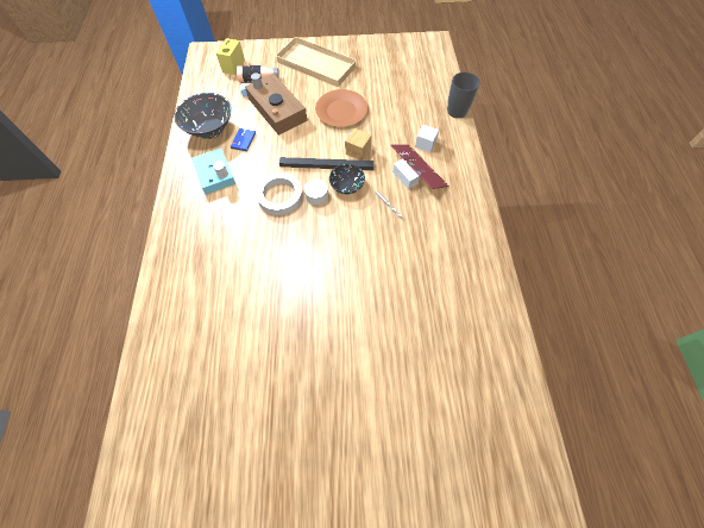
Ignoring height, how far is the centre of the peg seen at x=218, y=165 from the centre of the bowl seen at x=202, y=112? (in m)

0.19

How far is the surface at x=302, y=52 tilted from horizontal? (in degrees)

1

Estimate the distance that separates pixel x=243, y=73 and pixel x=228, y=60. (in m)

0.06

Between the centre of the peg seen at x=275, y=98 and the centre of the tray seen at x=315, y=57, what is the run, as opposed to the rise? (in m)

0.23

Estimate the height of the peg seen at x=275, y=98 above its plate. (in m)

0.01

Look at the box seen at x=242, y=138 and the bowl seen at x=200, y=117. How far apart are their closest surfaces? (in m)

0.03

